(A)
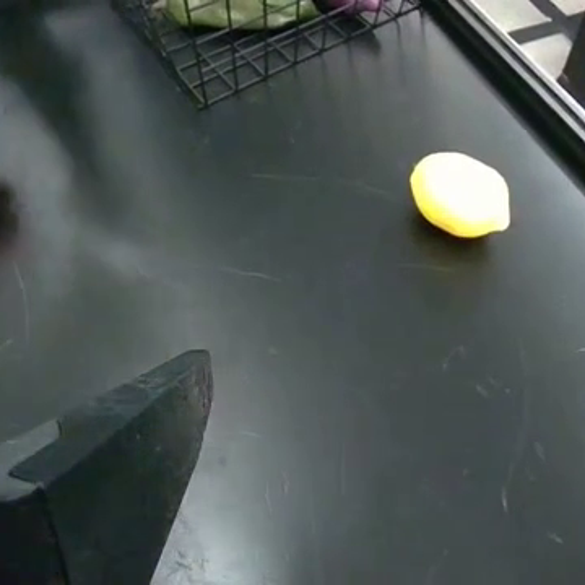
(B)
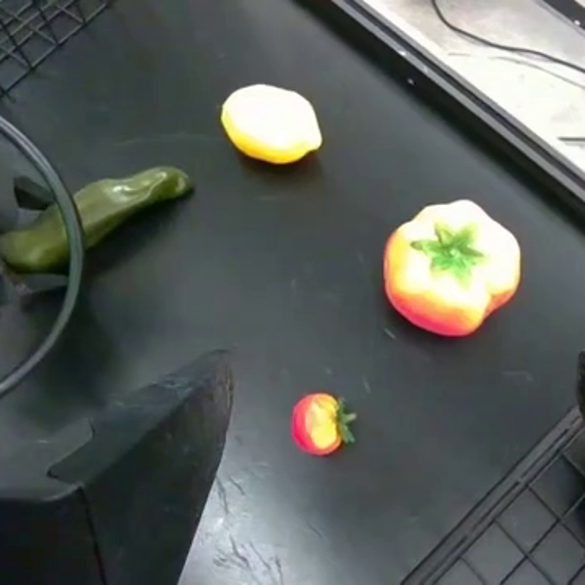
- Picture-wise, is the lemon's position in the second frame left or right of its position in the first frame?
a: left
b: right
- a: left
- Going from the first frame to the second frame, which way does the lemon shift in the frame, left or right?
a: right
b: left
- b: left
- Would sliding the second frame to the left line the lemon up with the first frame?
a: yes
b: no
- b: no
